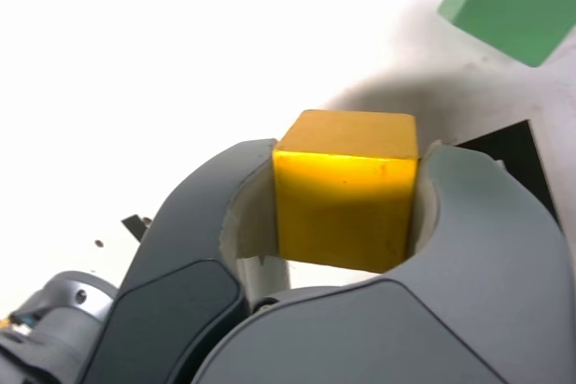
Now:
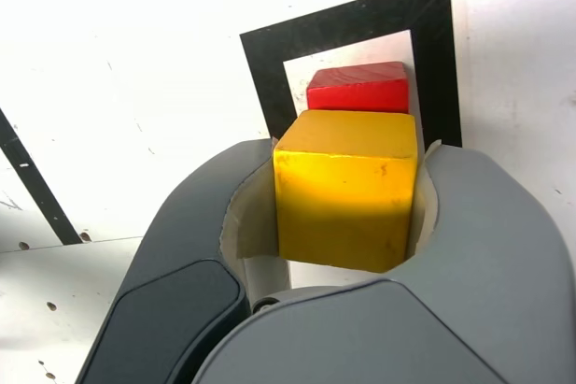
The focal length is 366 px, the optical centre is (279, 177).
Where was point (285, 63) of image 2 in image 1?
hidden
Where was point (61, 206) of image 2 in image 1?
hidden
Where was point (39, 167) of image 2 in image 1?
hidden
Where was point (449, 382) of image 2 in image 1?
on the gripper
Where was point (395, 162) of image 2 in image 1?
moved
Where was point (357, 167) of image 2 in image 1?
moved
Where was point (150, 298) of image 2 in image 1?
on the gripper
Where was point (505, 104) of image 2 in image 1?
out of view
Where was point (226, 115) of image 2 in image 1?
hidden
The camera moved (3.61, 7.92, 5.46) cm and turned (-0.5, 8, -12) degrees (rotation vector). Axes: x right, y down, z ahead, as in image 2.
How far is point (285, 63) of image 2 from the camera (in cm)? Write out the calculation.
In image 1: hidden, so can't triangulate
Depth ≈ 18.4 cm
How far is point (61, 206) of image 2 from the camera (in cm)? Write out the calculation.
In image 1: hidden, so can't triangulate
Depth ≈ 26.3 cm
